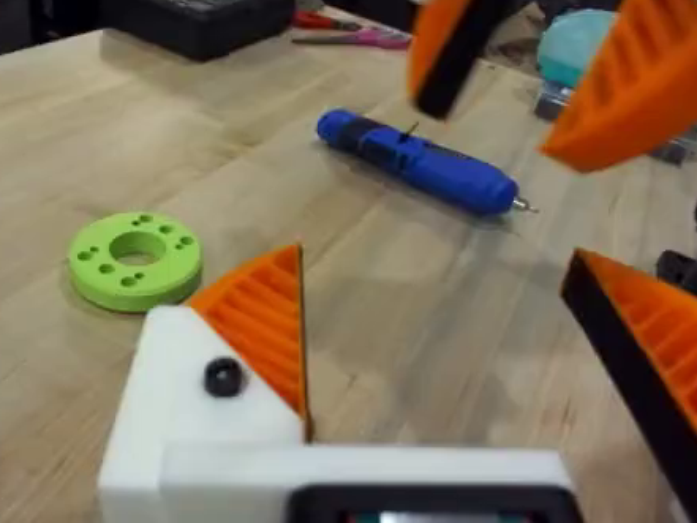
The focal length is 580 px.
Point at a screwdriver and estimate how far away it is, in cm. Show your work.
Location: (421, 160)
Edge pixels: (318, 124), (528, 208)
Apparent span = √((528 - 318)² + (208 - 124)²) = 226 px
Actual span ≈ 22.4 cm
Distance from the camera = focal length · actual span / apparent span = 580 · 22.4 / 226 = 57.5 cm
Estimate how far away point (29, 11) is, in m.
2.959
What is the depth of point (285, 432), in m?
0.117
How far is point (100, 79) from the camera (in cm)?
63.7
